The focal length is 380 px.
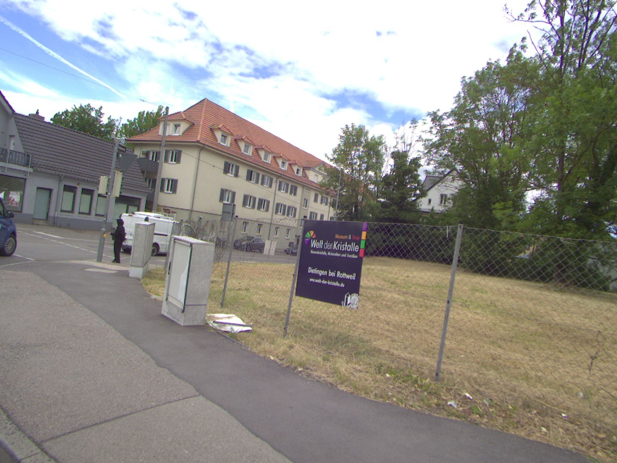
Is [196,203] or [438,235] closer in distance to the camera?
[438,235]

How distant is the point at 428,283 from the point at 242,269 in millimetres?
6548

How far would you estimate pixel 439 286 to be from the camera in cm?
1181

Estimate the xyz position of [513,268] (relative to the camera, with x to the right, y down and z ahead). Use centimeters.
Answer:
(1564, 275, 2905)

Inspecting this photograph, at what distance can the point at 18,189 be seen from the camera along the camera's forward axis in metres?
25.9

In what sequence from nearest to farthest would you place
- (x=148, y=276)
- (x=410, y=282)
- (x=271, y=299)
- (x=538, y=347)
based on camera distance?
(x=538, y=347) → (x=271, y=299) → (x=148, y=276) → (x=410, y=282)

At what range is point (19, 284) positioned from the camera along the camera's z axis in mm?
6618

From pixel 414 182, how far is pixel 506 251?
374 inches

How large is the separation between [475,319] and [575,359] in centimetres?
210

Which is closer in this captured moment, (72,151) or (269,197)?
(72,151)

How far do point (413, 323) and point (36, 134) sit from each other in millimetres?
30519

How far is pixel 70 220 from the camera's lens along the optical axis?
27.5 metres

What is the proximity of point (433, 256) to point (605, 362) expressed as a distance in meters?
30.0

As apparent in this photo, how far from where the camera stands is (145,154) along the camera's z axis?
39.9m

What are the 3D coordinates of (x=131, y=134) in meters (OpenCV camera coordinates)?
(-21.72, -11.37, 46.98)

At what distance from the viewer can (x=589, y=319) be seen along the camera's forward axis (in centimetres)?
860

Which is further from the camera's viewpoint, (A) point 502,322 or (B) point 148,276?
(B) point 148,276

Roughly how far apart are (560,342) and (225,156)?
122 feet

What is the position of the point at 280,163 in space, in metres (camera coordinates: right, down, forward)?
(-3.68, -8.61, 50.21)

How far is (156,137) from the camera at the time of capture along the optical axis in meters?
39.7

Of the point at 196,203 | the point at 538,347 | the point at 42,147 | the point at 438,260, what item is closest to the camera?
the point at 538,347

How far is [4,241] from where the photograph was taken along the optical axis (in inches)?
442

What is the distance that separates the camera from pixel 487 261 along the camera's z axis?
88.5 feet
